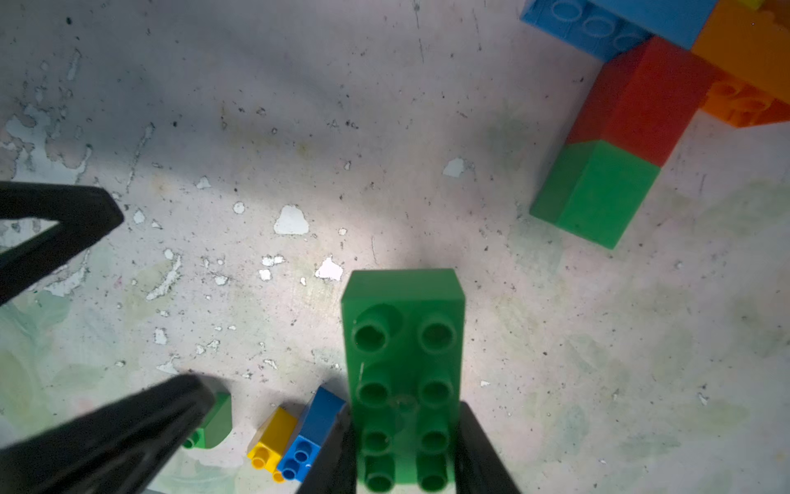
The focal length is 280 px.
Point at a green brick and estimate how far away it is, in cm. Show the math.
Location: (401, 307)
Edge pixels: (348, 381), (460, 380)
Span in the image = sqrt((460 - 348)^2 + (381 - 380)^2) = 112 px
Actual span ≈ 3.1 cm
Distance from the camera = focal length * actual span / span in the image = 280 * 3.1 / 112 = 7.8 cm
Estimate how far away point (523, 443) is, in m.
0.205
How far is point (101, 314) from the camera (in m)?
0.189
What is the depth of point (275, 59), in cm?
14.7
